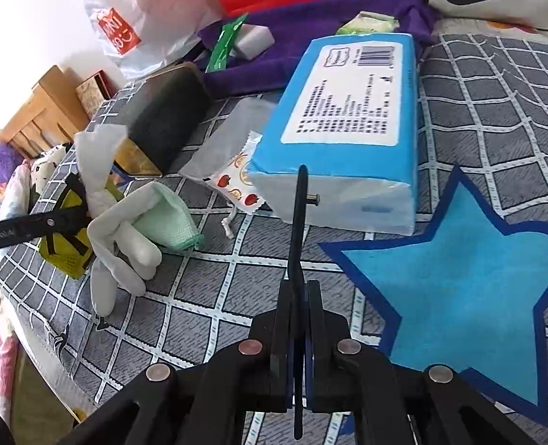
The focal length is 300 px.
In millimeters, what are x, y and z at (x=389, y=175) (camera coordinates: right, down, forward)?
(52, -21, 125)

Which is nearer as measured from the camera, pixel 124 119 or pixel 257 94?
pixel 124 119

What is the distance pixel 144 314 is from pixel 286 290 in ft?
0.480

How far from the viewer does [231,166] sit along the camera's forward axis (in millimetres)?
236

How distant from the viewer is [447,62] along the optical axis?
23.0 centimetres

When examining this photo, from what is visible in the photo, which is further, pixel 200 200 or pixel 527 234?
pixel 200 200

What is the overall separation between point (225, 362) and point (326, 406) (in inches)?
1.15

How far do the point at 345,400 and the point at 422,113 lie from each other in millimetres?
217

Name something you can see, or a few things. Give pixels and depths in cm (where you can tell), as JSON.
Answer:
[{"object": "white glove", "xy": [121, 246], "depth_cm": 20.2}, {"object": "blue tissue pack", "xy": [340, 117], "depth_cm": 15.1}, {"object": "green cloth", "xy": [171, 222], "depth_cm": 20.4}, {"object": "pouch", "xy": [64, 257], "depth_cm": 21.5}, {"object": "thin black strip", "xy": [299, 222]}]

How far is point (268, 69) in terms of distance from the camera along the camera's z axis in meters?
0.265

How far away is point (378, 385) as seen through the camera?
2.39 inches

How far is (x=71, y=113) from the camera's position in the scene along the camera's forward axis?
31.05 inches

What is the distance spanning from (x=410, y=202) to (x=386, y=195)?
0.013 meters

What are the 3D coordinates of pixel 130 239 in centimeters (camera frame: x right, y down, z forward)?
(-10.6, 1.3, 19.9)

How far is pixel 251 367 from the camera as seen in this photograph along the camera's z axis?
0.074m

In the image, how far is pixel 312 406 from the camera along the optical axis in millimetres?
66

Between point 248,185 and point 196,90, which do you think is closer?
point 248,185

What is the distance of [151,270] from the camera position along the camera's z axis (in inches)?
8.20
